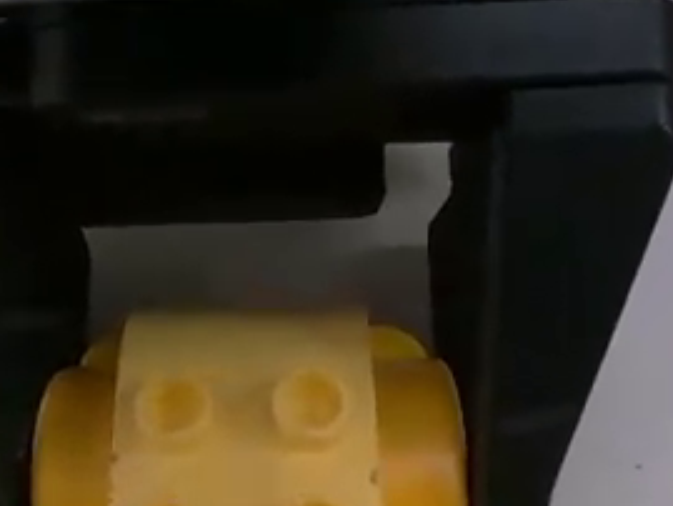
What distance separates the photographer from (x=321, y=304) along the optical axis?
17.3 cm

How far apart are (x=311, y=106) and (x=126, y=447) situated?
4.5 centimetres

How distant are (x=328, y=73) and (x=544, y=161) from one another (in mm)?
24

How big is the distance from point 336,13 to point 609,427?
0.09 m

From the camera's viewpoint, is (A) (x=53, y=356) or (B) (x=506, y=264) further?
(A) (x=53, y=356)

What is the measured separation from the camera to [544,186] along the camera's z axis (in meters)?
0.11

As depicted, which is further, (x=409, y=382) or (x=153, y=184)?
(x=153, y=184)

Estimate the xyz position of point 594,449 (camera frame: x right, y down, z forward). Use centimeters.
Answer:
(4.2, 3.2, 15.9)

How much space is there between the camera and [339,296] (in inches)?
6.86

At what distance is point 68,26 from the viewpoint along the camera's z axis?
10.5cm

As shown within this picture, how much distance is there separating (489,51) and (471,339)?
33mm

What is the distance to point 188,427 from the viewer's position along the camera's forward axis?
0.11m

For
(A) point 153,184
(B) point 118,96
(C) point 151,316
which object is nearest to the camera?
(B) point 118,96

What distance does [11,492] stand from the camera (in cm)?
11.6

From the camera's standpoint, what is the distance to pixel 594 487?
0.15 meters

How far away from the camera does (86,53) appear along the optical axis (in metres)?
0.11

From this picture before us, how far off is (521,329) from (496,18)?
0.03m

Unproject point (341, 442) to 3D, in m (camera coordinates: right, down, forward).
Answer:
(0.001, 0.022, 0.114)

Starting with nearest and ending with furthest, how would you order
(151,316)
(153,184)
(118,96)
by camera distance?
(118,96) → (151,316) → (153,184)

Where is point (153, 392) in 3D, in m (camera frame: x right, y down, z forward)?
(-0.022, 0.017, 0.116)

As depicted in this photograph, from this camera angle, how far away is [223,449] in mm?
113

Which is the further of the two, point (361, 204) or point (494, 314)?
point (361, 204)
